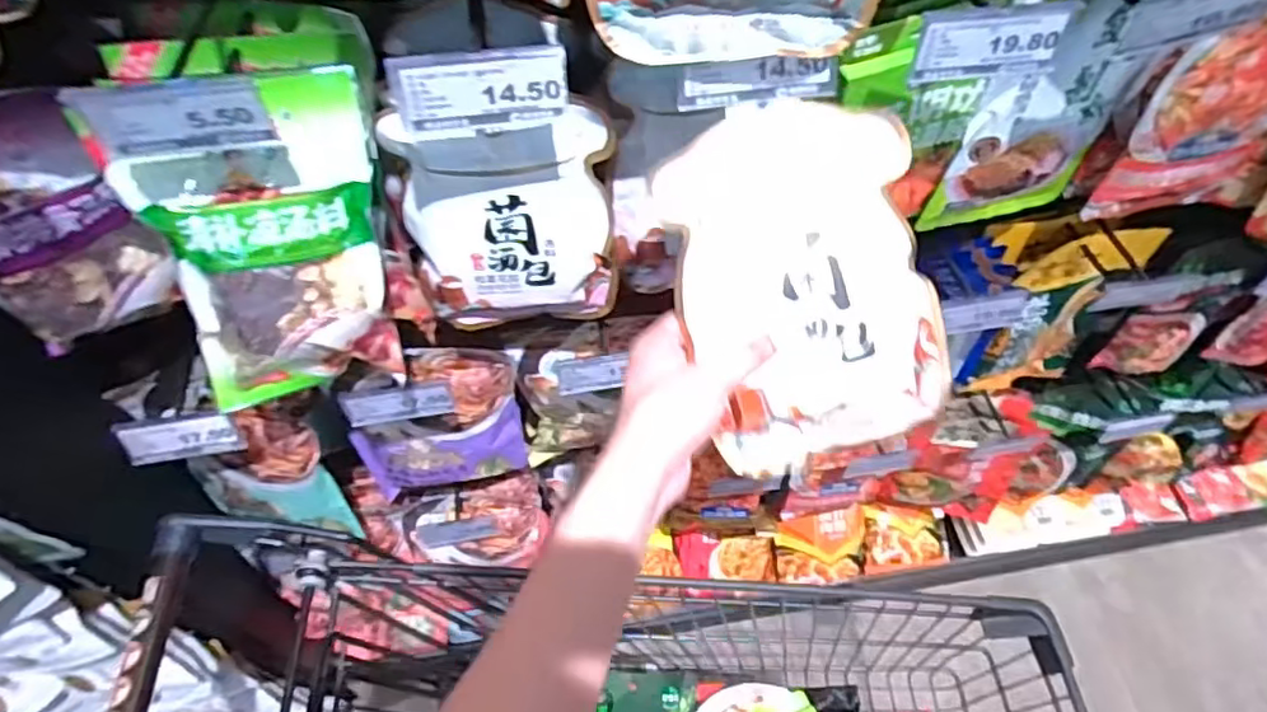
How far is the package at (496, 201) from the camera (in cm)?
58.5
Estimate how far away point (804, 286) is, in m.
0.467
